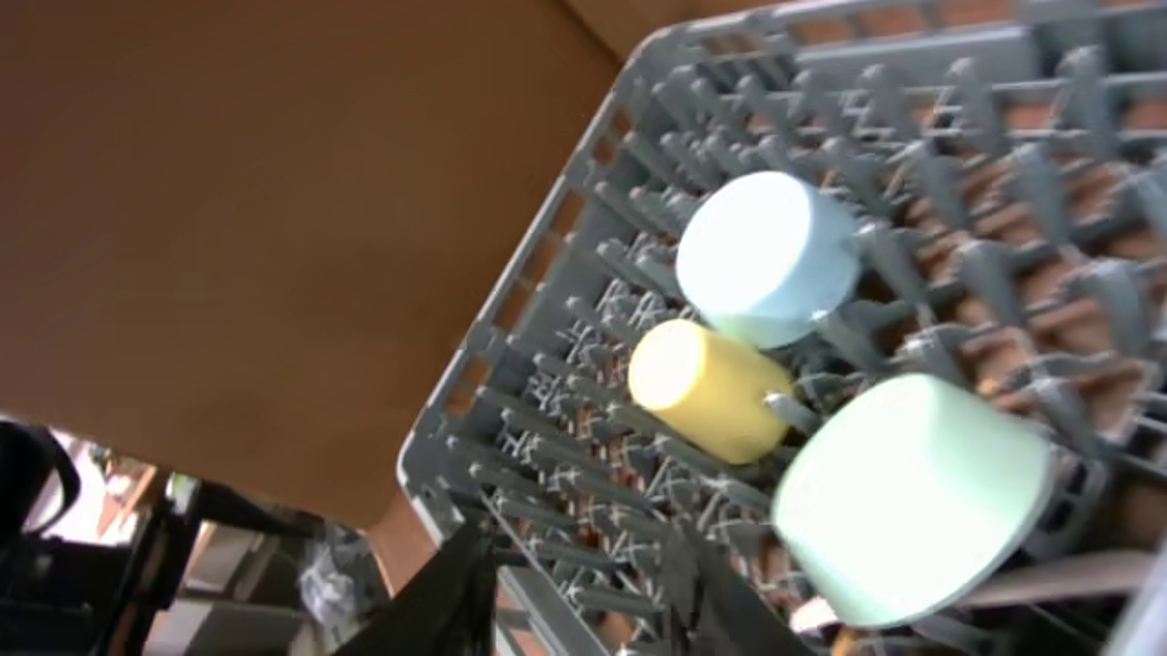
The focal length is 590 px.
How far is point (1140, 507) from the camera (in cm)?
26.3
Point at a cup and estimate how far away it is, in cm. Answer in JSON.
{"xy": [768, 256], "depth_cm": 35.2}
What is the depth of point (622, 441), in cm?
49.0
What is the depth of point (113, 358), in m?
0.564
